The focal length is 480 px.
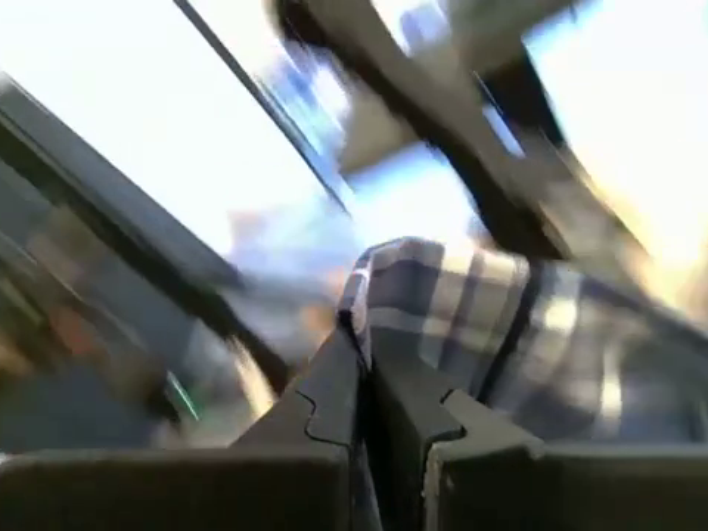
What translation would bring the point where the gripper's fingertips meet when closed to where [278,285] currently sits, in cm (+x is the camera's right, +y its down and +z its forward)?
(-9.4, 0.5, 46.4)

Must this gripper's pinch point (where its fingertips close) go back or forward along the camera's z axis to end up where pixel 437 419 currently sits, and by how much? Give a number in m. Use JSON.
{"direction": "back", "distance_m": 0.044}

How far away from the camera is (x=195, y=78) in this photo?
9.670ft

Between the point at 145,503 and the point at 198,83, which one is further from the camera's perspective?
the point at 198,83

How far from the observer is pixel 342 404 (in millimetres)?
70

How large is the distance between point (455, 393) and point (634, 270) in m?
0.46

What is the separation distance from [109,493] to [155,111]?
3314 mm

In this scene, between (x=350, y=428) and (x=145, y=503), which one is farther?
(x=350, y=428)

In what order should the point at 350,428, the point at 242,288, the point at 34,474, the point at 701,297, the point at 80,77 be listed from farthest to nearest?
the point at 80,77 → the point at 242,288 → the point at 701,297 → the point at 350,428 → the point at 34,474

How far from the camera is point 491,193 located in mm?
460

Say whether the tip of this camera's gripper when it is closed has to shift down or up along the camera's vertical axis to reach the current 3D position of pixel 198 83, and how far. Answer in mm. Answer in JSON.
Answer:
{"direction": "up", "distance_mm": 1177}

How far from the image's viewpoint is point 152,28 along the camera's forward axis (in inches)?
109.39

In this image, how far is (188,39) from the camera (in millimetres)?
2851

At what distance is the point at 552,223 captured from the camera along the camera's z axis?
46.1cm

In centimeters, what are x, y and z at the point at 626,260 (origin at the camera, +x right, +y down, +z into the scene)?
(25.7, -0.5, 47.4)

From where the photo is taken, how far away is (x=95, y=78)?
2.77m

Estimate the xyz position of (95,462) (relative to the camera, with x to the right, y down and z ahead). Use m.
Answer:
(-0.019, 0.014, 0.033)

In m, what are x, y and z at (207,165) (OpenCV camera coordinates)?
(-0.986, -0.667, 3.133)

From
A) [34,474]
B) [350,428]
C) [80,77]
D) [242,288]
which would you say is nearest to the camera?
[34,474]

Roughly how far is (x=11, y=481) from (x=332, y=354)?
6.0 cm

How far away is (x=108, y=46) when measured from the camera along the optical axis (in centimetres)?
274.4

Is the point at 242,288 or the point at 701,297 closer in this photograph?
the point at 701,297

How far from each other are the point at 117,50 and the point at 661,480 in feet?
11.01

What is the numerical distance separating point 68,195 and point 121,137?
9.153 ft

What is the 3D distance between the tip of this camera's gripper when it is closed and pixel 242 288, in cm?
47.2

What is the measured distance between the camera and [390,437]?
7.7 centimetres

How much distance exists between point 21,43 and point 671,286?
131.22 inches
